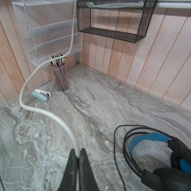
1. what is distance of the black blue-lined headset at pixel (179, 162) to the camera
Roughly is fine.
around 37 cm
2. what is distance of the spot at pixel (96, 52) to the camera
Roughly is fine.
around 77 cm
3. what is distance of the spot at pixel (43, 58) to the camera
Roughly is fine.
around 50 cm
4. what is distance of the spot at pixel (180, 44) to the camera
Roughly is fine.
around 52 cm
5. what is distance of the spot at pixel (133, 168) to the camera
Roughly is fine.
around 37 cm
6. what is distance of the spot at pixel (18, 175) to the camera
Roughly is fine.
around 31 cm
